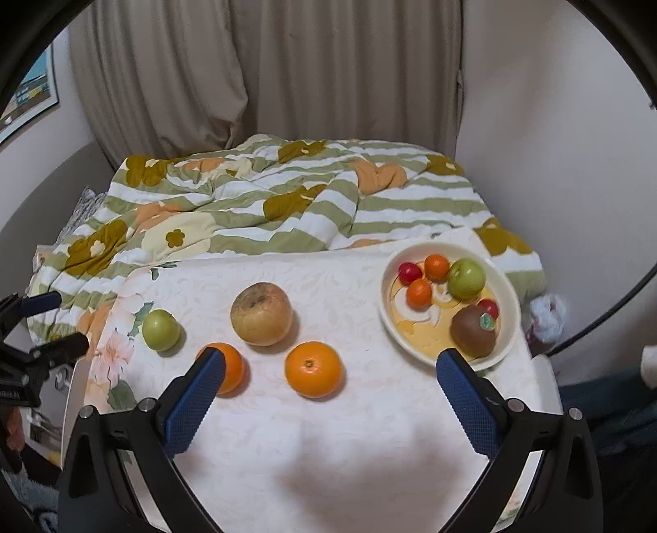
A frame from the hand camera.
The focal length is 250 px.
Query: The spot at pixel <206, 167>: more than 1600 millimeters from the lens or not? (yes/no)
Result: no
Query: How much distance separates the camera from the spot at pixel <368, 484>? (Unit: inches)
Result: 7.3 inches
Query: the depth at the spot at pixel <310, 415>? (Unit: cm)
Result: 23.7 centimeters
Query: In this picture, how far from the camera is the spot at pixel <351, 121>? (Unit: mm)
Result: 1157 millimeters
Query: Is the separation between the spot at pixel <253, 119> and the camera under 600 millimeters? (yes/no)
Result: no
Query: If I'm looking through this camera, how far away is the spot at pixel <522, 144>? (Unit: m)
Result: 0.615 meters
